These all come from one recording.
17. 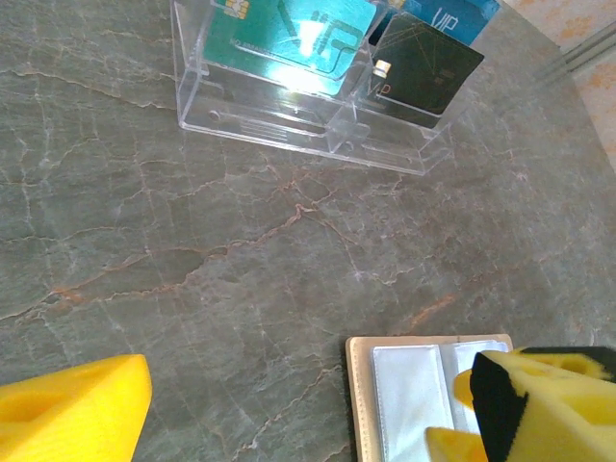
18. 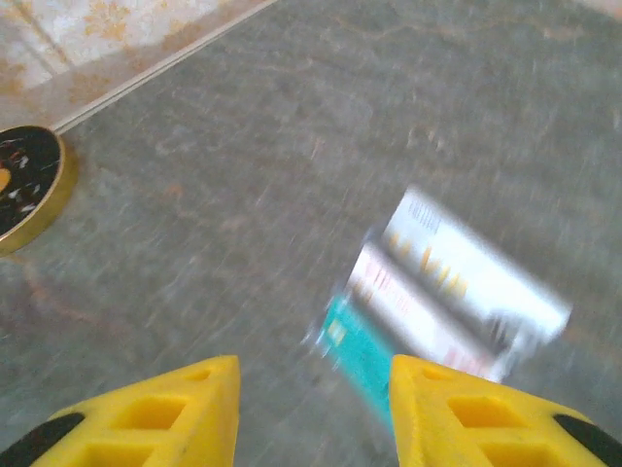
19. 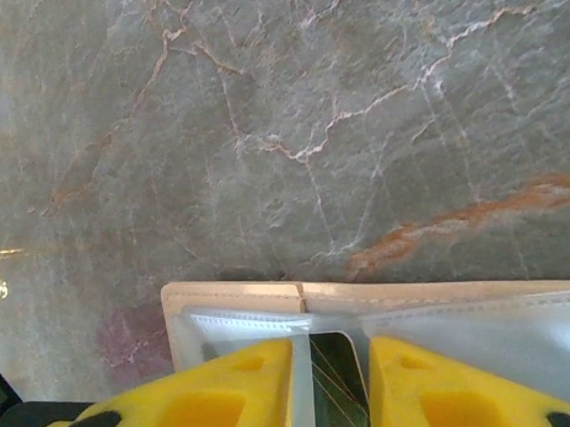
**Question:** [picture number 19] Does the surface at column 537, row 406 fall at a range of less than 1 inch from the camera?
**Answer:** nope

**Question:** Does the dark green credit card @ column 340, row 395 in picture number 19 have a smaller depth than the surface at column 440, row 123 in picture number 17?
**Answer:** yep

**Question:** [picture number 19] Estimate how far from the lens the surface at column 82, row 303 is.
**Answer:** 9.1 inches

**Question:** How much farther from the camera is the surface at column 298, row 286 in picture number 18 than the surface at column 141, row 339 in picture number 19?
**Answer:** 4.0 inches

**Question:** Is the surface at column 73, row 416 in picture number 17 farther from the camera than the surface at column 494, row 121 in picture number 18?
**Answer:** nope

